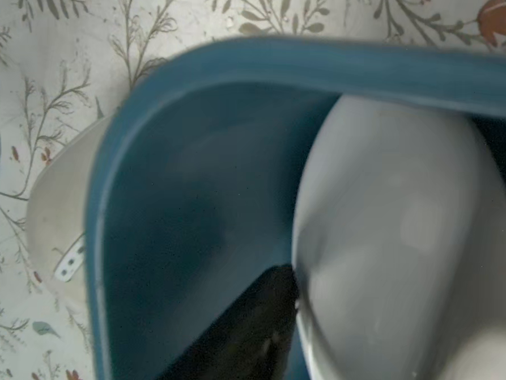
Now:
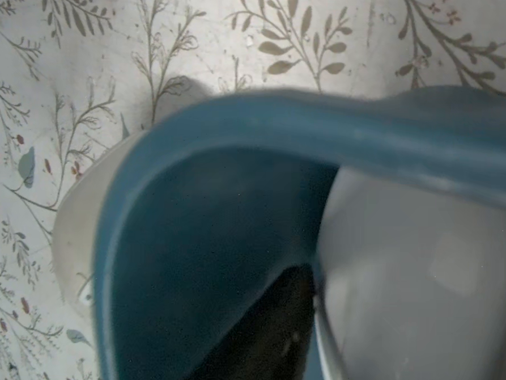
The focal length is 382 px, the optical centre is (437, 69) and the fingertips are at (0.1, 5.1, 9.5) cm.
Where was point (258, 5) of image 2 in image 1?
out of view
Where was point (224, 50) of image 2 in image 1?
[204, 32]
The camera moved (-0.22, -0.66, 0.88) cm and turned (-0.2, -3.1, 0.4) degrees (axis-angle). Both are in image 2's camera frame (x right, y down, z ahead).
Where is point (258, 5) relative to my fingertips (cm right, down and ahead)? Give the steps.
Same point in image 1: out of view, so can't triangulate
Depth ≈ 13.0 cm
Right of the camera ≈ -6.1 cm
Down from the camera ≈ -2.0 cm
From the fingertips = (right, down, depth) - fingertips = (-6.1, -2.0, 13.0) - (0.1, 5.1, 9.5) = (-6.2, -7.1, 3.5) cm
Between the fingers? no
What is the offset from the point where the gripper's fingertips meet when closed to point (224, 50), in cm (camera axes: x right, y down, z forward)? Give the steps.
Same point in image 1: (204, 32)
Lens distortion: small, but non-square pixels can throw off triangulation
Depth ≈ 14.0 cm
Right of the camera = (x - centre x) × depth / focal length = (224 - 437) × 14.0 / 382 = -7.8 cm
Down from the camera = (y - centre y) × depth / focal length = (50 - 69) × 14.0 / 382 = -0.7 cm
From the fingertips = (right, down, depth) - fingertips = (-7.8, -0.7, 14.0) - (0.1, 5.1, 9.5) = (-7.9, -5.8, 4.5) cm
Between the fingers? no
